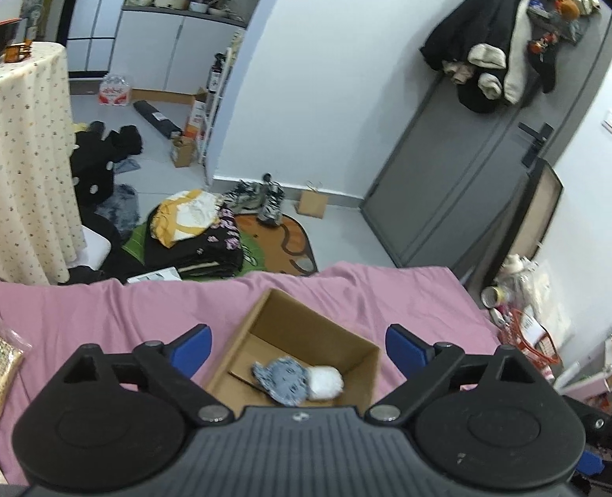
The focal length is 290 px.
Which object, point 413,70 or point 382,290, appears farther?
point 413,70

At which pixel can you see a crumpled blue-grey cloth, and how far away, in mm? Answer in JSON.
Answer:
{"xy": [281, 379], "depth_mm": 308}

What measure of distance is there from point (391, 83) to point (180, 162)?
1.084 m

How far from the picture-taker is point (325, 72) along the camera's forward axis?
3.489 feet

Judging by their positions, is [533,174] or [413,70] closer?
[533,174]

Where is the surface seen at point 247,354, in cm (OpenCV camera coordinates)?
(-7.1, 13.1, 33.9)

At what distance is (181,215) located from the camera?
909 millimetres

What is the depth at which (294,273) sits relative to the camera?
1.134 meters

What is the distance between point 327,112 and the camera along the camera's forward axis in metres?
1.220

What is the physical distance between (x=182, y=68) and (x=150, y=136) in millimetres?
753

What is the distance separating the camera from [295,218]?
140.8 cm

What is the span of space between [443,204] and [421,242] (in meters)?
0.224

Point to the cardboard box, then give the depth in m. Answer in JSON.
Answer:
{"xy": [303, 330], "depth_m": 0.338}

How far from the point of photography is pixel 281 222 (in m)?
1.321

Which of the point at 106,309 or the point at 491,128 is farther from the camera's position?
the point at 491,128

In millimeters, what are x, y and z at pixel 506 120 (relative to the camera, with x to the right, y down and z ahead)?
(841, -542, 928)

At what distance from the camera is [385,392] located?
37.0 centimetres

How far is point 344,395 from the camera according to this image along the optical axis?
31.7cm

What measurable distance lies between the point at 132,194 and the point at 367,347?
44.56 inches
